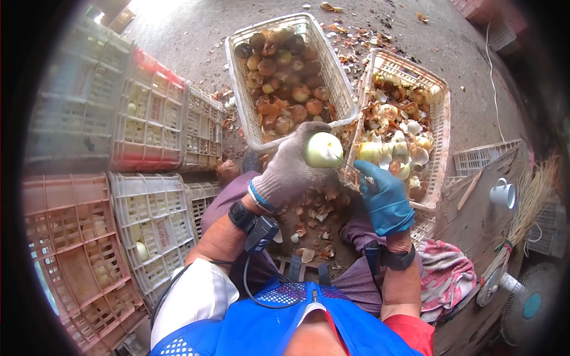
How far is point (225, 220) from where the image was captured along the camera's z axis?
29.3 cm

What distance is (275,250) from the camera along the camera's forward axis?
79.0cm

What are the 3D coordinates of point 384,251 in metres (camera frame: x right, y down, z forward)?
(0.153, 0.124, 0.293)

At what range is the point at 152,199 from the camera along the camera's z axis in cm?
35.8

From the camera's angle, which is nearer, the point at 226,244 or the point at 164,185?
the point at 226,244

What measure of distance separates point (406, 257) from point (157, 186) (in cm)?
60.0

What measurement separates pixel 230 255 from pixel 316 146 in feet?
0.78

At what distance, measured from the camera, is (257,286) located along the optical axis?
37.2 cm

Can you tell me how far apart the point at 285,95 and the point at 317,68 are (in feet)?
0.59

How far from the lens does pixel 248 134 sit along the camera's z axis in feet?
1.67

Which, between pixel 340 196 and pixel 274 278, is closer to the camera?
pixel 274 278

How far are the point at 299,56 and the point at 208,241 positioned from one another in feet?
2.47

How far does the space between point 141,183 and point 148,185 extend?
0.02 meters

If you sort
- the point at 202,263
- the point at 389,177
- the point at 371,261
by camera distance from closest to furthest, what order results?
1. the point at 202,263
2. the point at 389,177
3. the point at 371,261

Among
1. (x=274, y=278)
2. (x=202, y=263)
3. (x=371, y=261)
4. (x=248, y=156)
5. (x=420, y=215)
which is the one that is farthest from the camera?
(x=248, y=156)

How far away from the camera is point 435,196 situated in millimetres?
503

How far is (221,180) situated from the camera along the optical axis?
0.71 metres

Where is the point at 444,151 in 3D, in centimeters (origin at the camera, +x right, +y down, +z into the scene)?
(50.5, -11.5, 48.8)

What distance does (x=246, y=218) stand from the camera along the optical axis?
288 mm

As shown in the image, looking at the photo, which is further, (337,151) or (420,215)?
(420,215)

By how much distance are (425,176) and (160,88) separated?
3.134 feet

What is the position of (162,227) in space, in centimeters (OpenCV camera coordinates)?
(-37.7, 11.9, 38.0)

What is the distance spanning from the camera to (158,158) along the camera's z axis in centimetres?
39.2
